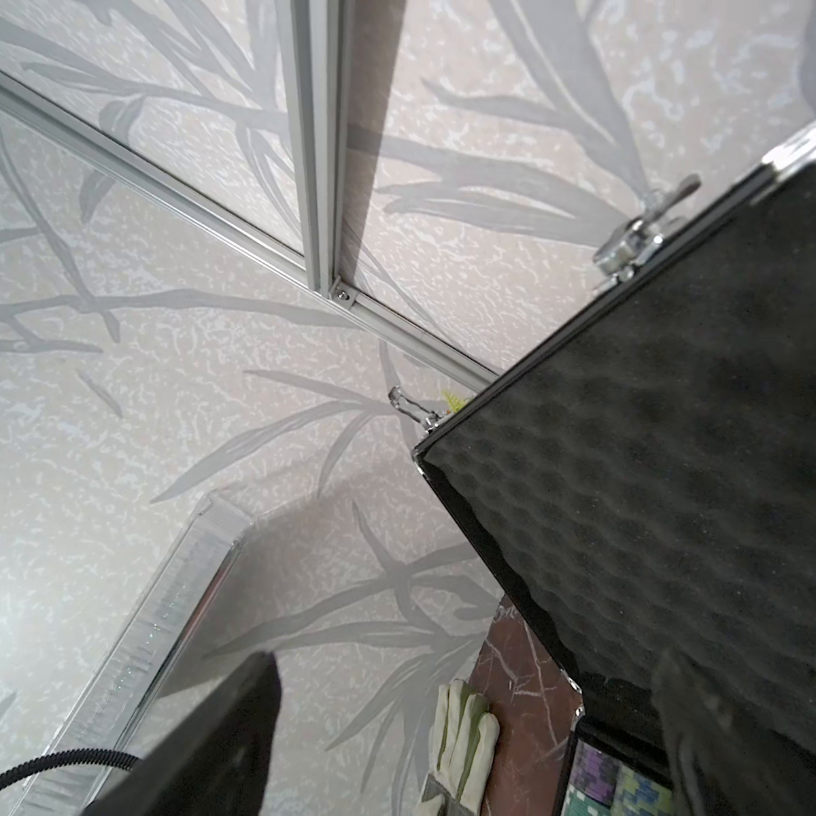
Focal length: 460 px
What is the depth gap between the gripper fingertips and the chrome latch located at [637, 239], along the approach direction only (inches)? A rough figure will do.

Approximately 3 inches

